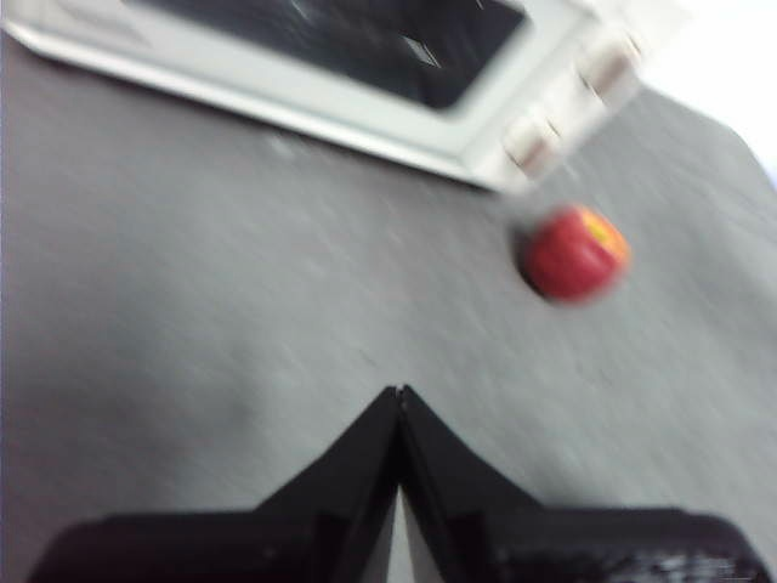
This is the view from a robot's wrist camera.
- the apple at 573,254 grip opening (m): 0.074
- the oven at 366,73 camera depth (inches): 13.9
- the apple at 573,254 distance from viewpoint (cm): 41.7
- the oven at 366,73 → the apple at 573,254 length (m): 0.200
